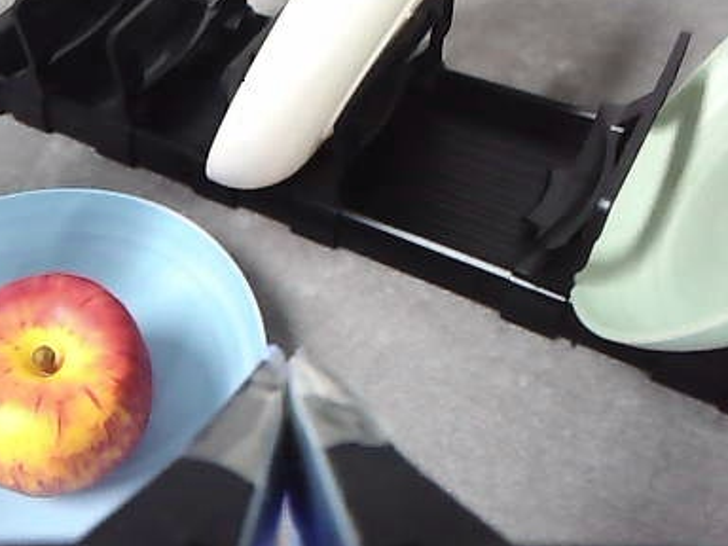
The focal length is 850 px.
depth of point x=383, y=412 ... 0.34 m
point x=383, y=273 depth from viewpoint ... 0.37 m
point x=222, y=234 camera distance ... 0.39 m
